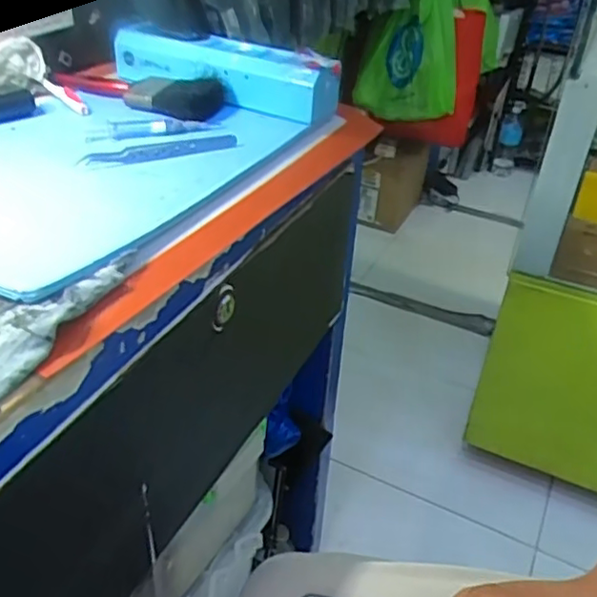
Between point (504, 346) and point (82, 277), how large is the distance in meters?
0.849

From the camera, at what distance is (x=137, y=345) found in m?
0.356

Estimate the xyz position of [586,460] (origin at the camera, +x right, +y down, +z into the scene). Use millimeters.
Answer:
(505, 283, 1101)

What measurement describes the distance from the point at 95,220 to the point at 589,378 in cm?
87.6

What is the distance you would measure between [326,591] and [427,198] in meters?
1.921

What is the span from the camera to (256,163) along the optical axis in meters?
0.486

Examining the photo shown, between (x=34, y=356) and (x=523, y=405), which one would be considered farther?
(x=523, y=405)

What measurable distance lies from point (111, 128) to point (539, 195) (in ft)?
2.468

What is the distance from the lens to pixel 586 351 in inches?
39.33

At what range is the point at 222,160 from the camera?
18.56 inches

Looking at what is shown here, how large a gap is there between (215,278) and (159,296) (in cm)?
6.1

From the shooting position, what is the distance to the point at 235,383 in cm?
53.8

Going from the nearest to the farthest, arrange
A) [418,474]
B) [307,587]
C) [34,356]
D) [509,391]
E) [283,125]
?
[34,356], [307,587], [283,125], [509,391], [418,474]

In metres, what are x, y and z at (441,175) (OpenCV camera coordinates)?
(0.524, -0.451, 2.312)

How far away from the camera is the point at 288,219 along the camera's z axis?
1.615ft

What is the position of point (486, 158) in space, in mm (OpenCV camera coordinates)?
(708, -525, 2362)

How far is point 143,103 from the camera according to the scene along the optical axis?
52.6 centimetres

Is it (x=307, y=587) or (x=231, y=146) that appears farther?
(x=231, y=146)

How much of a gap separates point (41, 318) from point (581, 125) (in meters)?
0.838

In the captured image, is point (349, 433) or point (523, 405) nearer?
point (523, 405)

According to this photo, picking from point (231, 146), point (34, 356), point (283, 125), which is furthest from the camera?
point (283, 125)

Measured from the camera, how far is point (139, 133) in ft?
1.614

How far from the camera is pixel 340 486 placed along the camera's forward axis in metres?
1.194
